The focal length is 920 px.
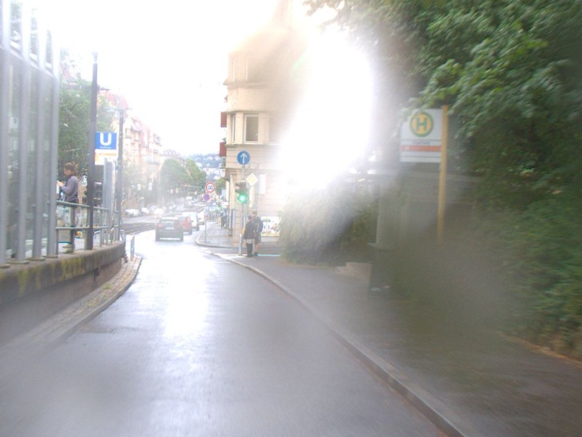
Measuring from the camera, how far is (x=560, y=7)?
16.0m

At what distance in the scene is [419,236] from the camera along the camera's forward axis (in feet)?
70.9

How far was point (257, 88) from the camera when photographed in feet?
168

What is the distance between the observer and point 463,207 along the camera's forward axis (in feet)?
70.9

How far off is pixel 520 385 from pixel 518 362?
1.64m

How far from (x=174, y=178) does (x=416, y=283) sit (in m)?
36.6

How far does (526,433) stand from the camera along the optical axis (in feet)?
21.3

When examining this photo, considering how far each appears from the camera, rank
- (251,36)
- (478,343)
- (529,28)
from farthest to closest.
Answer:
1. (251,36)
2. (529,28)
3. (478,343)

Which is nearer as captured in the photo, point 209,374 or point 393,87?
point 209,374

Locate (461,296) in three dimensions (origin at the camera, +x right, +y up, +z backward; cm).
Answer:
(286, -124, -1572)

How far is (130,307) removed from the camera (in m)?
16.9

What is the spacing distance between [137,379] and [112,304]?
27.9ft

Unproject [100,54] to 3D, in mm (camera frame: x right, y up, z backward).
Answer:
(-4046, 3327, -19432)

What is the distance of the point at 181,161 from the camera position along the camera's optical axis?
53.2 metres

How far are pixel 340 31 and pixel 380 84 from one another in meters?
1.57

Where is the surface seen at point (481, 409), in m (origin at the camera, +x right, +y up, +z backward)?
(1.49, -1.43, -7.33)

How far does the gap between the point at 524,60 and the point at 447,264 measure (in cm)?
364

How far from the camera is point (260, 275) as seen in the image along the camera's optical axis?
28094 mm

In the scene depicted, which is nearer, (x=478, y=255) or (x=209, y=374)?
(x=209, y=374)

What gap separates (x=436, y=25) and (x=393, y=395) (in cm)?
874

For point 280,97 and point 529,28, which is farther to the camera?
point 280,97

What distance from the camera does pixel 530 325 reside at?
483 inches

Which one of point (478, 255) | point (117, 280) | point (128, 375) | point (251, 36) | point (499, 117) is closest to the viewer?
point (128, 375)
